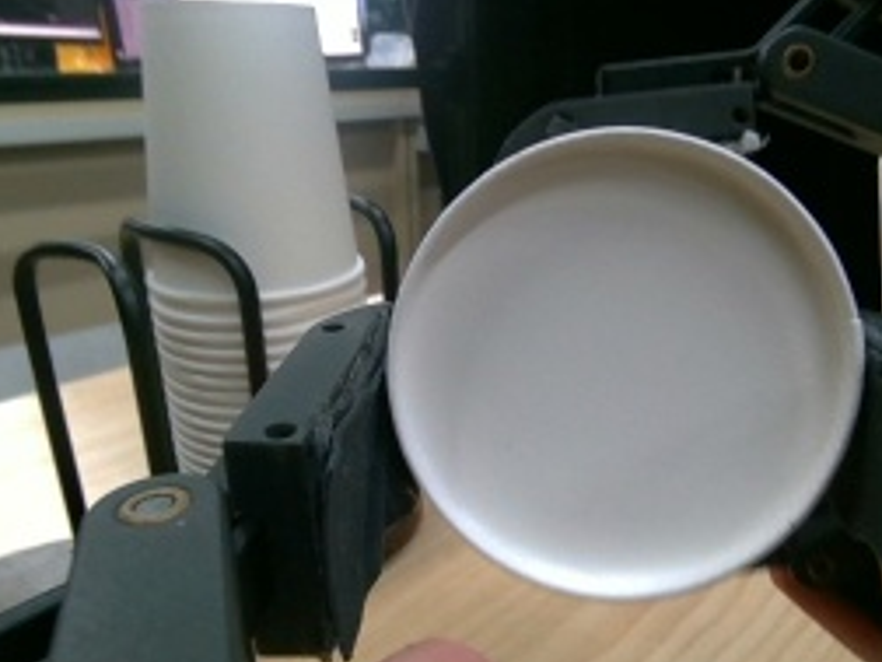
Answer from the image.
Does the paper cup at (624, 359) measure wider than 8 centimetres across?
[A] Yes [B] No
-> B
Range to the paper cup at (624, 359)?
[A] 12.8 centimetres [B] 9.2 centimetres
-> B
